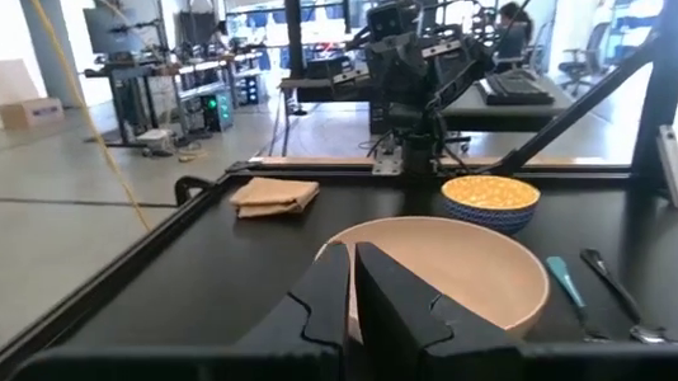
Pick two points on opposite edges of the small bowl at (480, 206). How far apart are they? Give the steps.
Real size ≈ 11.9 cm
Edges: (444, 186), (532, 213)
Size in pixels = √((532 - 444)² + (213 - 186)²) = 92 px
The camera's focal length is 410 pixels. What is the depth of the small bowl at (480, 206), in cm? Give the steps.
Depth = focal length · real size / size in pixels = 410 · 11.9 / 92 = 53.0 cm
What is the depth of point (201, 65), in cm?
487.0
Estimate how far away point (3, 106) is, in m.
5.304
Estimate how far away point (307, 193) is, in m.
0.675
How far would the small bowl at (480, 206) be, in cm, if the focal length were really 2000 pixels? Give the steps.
Depth = focal length · real size / size in pixels = 2000 · 11.9 / 92 = 258.7 cm
